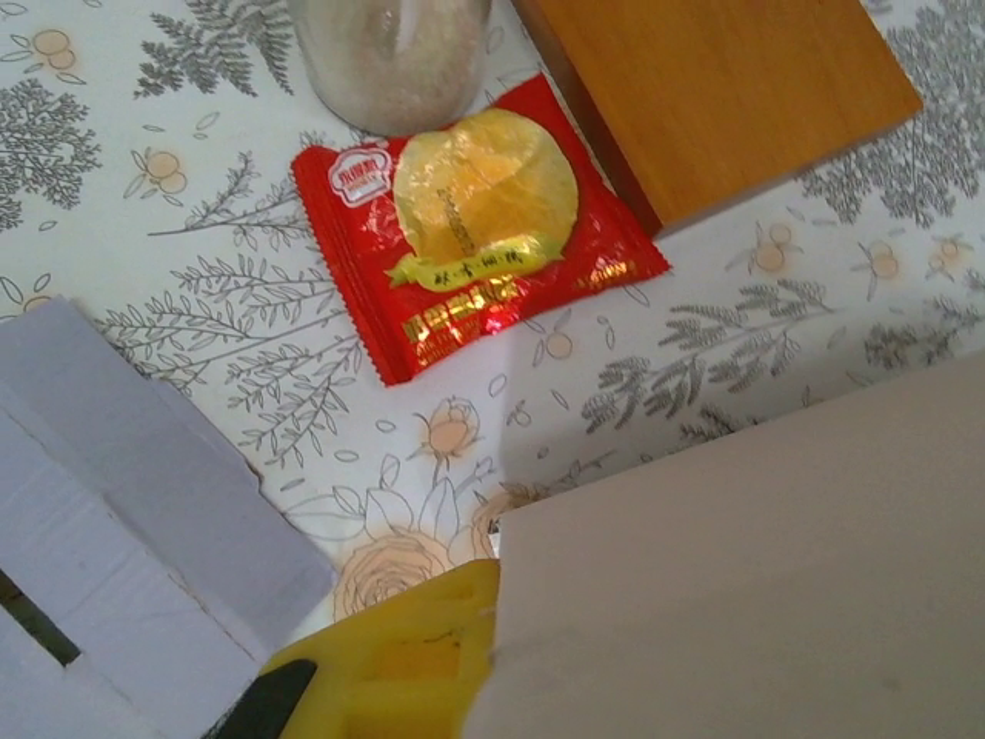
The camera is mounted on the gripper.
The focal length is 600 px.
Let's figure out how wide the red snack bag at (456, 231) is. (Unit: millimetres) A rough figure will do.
Around 67 mm, I'd say.

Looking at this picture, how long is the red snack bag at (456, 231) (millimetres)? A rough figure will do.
around 96 mm

